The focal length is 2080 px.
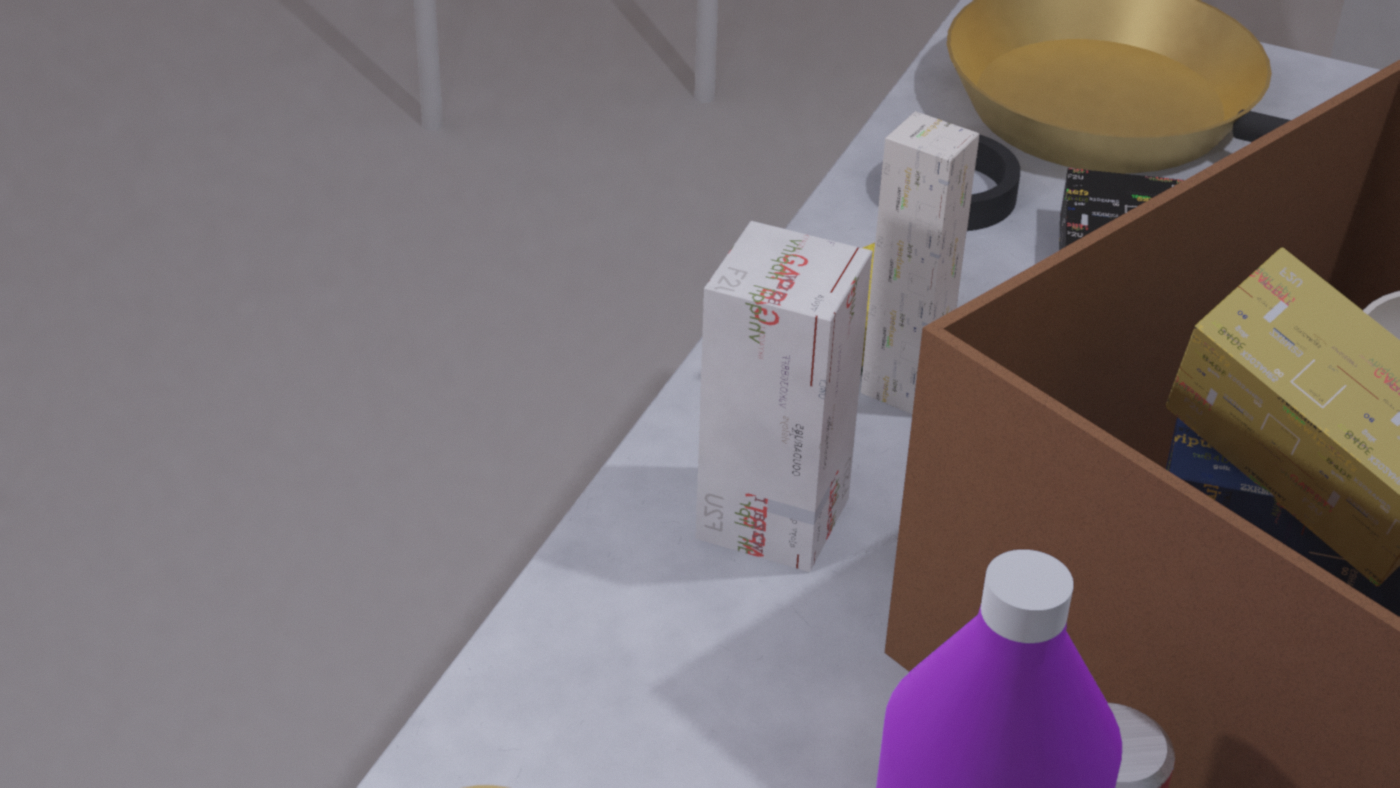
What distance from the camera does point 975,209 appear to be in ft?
4.68

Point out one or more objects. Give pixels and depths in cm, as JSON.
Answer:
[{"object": "box", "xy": [916, 248], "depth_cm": 120.6}]

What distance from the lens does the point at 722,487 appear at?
3.785ft

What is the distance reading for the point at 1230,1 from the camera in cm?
315.5

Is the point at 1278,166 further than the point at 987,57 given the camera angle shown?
No

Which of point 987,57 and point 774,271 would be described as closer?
point 774,271

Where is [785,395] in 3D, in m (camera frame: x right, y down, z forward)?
(0.045, 0.001, 1.096)

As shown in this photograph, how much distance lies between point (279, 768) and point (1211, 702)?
1194mm

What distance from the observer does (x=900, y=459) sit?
124.6cm

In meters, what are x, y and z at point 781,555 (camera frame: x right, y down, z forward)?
(0.046, 0.091, 1.167)

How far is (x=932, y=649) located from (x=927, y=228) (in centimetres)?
25.4

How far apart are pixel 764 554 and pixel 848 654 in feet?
0.28

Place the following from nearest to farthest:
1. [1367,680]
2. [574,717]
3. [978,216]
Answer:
[1367,680] < [574,717] < [978,216]

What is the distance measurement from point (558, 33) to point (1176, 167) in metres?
1.65

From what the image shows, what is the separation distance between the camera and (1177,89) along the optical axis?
158.6 cm

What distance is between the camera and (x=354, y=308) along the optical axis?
249.2cm

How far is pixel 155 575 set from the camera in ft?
6.98

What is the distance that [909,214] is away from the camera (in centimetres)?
119.6
